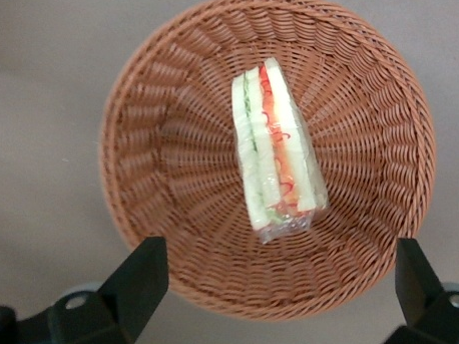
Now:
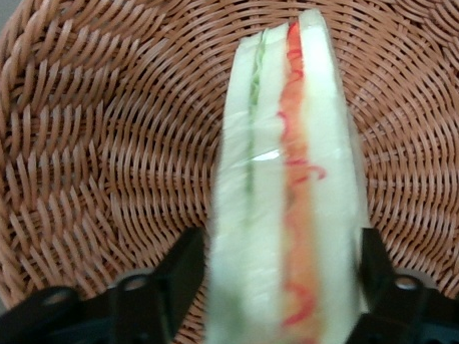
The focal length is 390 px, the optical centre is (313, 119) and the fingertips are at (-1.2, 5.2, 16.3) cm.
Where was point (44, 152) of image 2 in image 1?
[133, 157]
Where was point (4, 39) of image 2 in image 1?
[112, 97]
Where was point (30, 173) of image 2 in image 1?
[128, 168]
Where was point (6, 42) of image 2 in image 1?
[113, 99]
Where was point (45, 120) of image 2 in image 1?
[132, 139]
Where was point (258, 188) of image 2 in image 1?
[259, 147]
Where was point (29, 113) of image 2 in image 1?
[125, 136]
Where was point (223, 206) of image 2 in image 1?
[244, 159]
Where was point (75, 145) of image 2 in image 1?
[147, 152]
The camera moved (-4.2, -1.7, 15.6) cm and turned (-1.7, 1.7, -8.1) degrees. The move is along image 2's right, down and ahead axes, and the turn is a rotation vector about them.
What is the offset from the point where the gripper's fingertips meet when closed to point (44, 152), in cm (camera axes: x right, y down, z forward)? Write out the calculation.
Same point in image 1: (133, 157)
Lens distortion: small
Corrected for the turn = (133, 157) rotated by (1.7, -1.7, 8.1) degrees = (116, 119)
Disparity in x = 116 - 44 = 72 px
Pixels from centre = 116 - 313 = -197 px
Depth = (focal length * move right - pixels from centre * move ahead) / disparity = (390 * (-4.2) - (-197) * 15.6) / 72 = (-1638 - (-3073.2)) / 72 = 1435.2 / 72 = 19.9 cm
Right of the camera ~ -13.9 cm
Down from the camera ~ 1.7 cm
Offset = (right, down, depth) - fingertips = (-13.9, 1.7, 19.9) - (-1.2, 5.2, 16.3) = (-12.7, -3.5, 3.6) cm
Would closing now pinch that exact spot? no
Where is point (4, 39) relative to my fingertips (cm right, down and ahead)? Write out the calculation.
Same point in image 1: (112, 97)
Lens distortion: small
Corrected for the turn = (112, 97) rotated by (1.7, -1.7, 8.1) degrees = (103, 55)
Disparity in x = 103 - 4 = 99 px
Pixels from centre = 103 - 313 = -210 px
Depth = (focal length * move right - pixels from centre * move ahead) / disparity = (390 * (-4.2) - (-210) * 15.6) / 99 = (-1638 - (-3276)) / 99 = 1638 / 99 = 16.5 cm
Right of the camera = (x - centre x) * depth / focal length = (4 - 313) * 16.5 / 390 = -13.1 cm
Down from the camera = (y - centre y) * depth / focal length = (39 - 119) * 16.5 / 390 = -3.4 cm
Offset = (right, down, depth) - fingertips = (-13.1, -3.4, 16.5) - (-1.2, 5.2, 16.3) = (-11.9, -8.6, 0.2) cm
Would closing now pinch that exact spot? no
